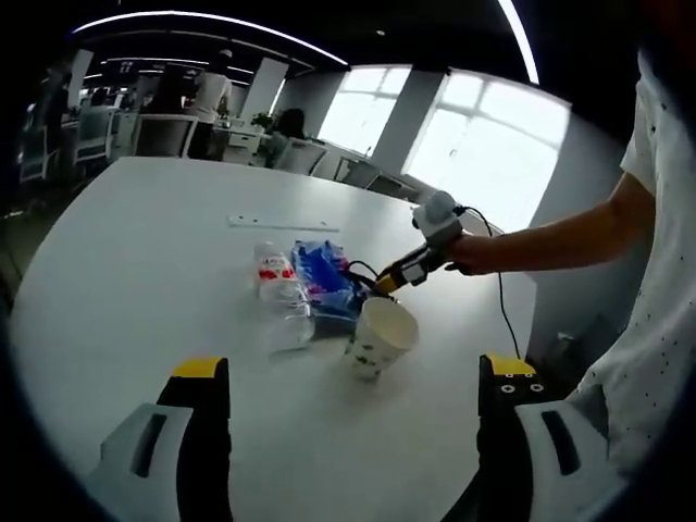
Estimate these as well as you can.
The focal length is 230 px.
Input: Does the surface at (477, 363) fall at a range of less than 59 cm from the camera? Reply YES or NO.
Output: YES
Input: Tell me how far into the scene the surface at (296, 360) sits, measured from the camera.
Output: 23.7 cm
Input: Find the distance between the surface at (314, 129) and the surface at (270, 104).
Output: 172.4 cm
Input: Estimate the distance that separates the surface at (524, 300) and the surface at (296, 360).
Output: 105.4 cm
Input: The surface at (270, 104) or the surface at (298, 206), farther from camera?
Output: The surface at (270, 104)
